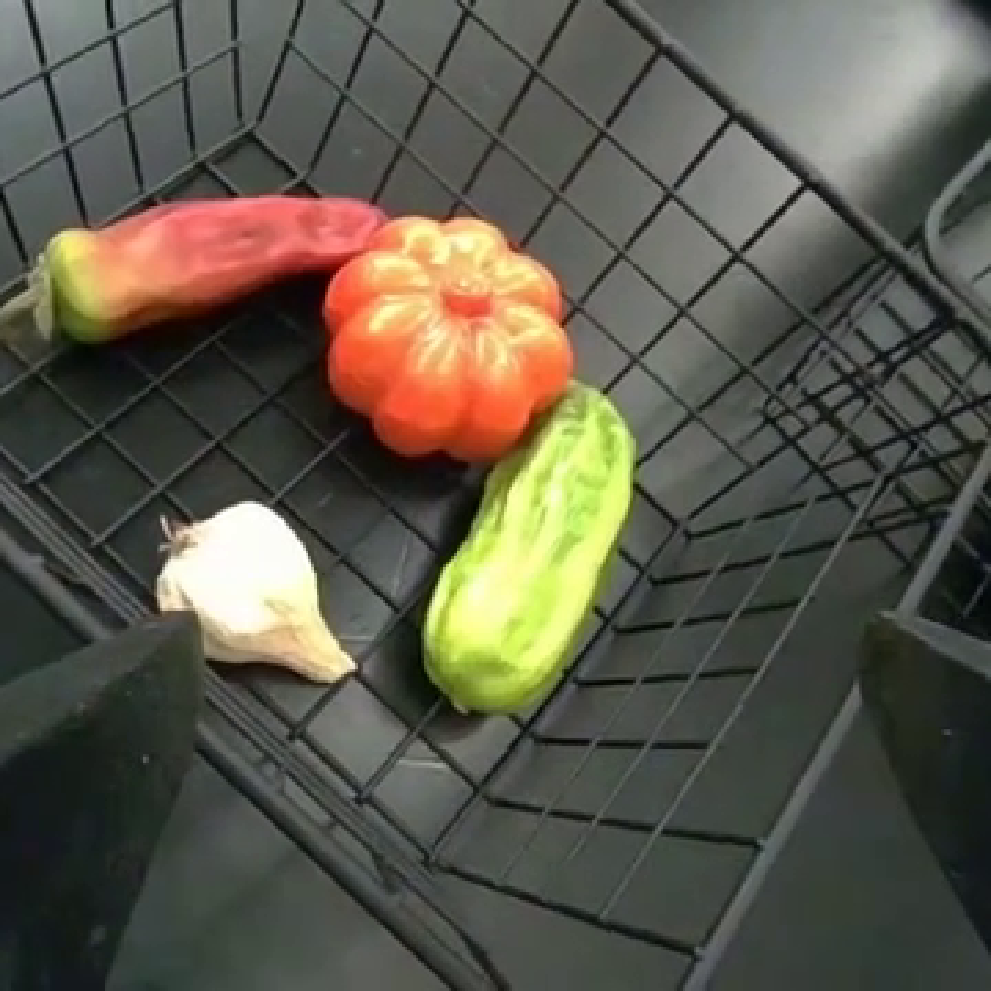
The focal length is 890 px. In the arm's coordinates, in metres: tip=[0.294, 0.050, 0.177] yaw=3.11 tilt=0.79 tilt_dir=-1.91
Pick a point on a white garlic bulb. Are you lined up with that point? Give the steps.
White garlic bulb: at (246, 584)
Spot straight below the gripper: (331, 787)
Error right in the image ≈ -0.032 m
Error up in the image ≈ 0.050 m
Image right, in the arm's axes = (cos(yaw), sin(yaw)) = (cos(3.11), sin(3.11)) = (-1.000, 0.032)
Image up, in the arm's axes = (-sin(yaw), cos(yaw)) = (-0.032, -1.000)
Move = error right · image right + error up · image up = -0.032 · (-1.000, 0.032) + 0.050 · (-0.032, -1.000) = (0.030, -0.051) m
Goal = tip + move = (0.294, 0.050) + (0.030, -0.051) = (0.324, -0.001) m
Length of the move = √(0.030² + (-0.051)²) = 0.059 m
Lined up (within 0.02 m)? 0.059 ≥ 0.02, so no
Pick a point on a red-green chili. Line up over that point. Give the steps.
Red-green chili: at (196, 249)
Spot straight below the gripper: (331, 787)
Error right in the image ≈ -0.056 m
Error up in the image ≈ 0.157 m
Image right, in the arm's axes = (cos(yaw), sin(yaw)) = (cos(3.11), sin(3.11)) = (-1.000, 0.032)
Image up, in the arm's axes = (-sin(yaw), cos(yaw)) = (-0.032, -1.000)
Move = error right · image right + error up · image up = -0.056 · (-1.000, 0.032) + 0.157 · (-0.032, -1.000) = (0.051, -0.159) m
Goal = tip + move = (0.294, 0.050) + (0.051, -0.159) = (0.345, -0.109) m
Length of the move = √(0.051² + (-0.159)²) = 0.167 m
Already lined up (within 0.02 m)? 0.167 ≥ 0.02, so no
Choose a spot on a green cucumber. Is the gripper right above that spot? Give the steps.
Green cucumber: at (529, 551)
Spot straight below the gripper: (331, 787)
Error right in the image ≈ 0.048 m
Error up in the image ≈ 0.064 m
Image right, in the arm's axes = (cos(yaw), sin(yaw)) = (cos(3.11), sin(3.11)) = (-1.000, 0.032)
Image up, in the arm's axes = (-sin(yaw), cos(yaw)) = (-0.032, -1.000)
Move = error right · image right + error up · image up = 0.048 · (-1.000, 0.032) + 0.064 · (-0.032, -1.000) = (-0.050, -0.062) m
Goal = tip + move = (0.294, 0.050) + (-0.050, -0.062) = (0.244, -0.012) m
Length of the move = √((-0.050)² + (-0.062)²) = 0.080 m
Lined up (within 0.02 m)? 0.080 ≥ 0.02, so no
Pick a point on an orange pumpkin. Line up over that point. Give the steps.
Orange pumpkin: at (444, 334)
Spot straight below the gripper: (331, 787)
Error right in the image ≈ 0.018 m
Error up in the image ≈ 0.125 m
Image right, in the arm's axes = (cos(yaw), sin(yaw)) = (cos(3.11), sin(3.11)) = (-1.000, 0.032)
Image up, in the arm's axes = (-sin(yaw), cos(yaw)) = (-0.032, -1.000)
Move = error right · image right + error up · image up = 0.018 · (-1.000, 0.032) + 0.125 · (-0.032, -1.000) = (-0.022, -0.124) m
Goal = tip + move = (0.294, 0.050) + (-0.022, -0.124) = (0.272, -0.074) m
Length of the move = √((-0.022)² + (-0.124)²) = 0.126 m
Already lined up (within 0.02 m)? 0.126 ≥ 0.02, so no
